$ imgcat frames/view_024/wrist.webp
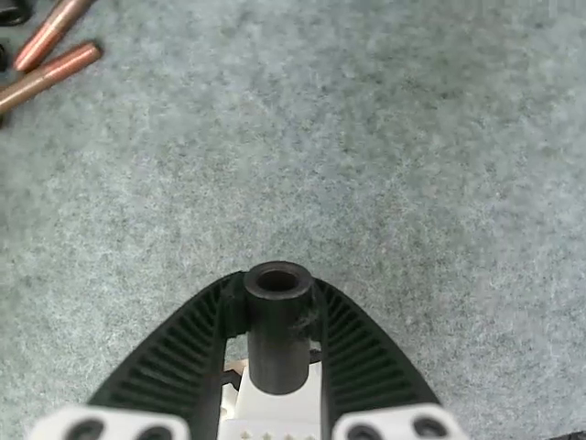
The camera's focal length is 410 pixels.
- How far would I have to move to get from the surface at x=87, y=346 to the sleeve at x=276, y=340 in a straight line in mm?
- 173 mm
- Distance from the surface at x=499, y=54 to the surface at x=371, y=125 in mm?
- 73 mm
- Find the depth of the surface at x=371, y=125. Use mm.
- 217 mm
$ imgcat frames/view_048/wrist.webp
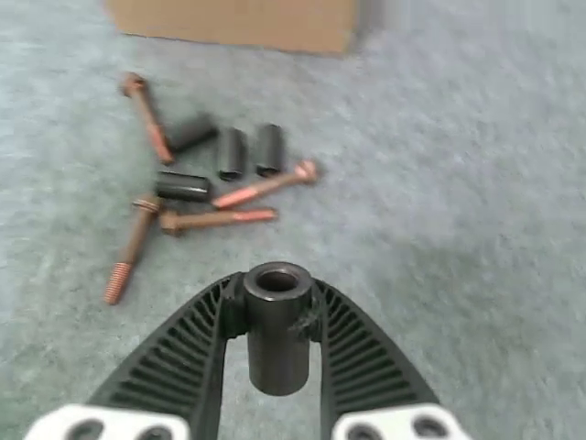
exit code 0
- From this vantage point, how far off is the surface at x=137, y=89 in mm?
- 305 mm
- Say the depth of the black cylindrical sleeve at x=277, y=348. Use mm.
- 123 mm
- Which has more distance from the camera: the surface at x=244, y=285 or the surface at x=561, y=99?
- the surface at x=561, y=99
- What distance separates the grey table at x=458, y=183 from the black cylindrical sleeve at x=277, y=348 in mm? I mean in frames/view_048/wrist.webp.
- 221 mm
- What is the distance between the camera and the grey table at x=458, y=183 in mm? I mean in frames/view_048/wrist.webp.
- 297 mm
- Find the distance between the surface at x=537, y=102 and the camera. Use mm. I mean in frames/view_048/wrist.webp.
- 321 mm
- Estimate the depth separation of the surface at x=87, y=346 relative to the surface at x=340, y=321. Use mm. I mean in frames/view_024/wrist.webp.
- 133 mm
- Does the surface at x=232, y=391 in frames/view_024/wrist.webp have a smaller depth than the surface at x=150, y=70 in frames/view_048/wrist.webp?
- yes
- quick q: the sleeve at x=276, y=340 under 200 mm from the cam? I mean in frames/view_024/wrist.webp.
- yes
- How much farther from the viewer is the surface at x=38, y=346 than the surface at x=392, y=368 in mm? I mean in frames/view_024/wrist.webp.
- 150 mm
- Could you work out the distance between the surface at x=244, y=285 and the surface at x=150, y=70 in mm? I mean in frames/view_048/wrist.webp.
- 268 mm
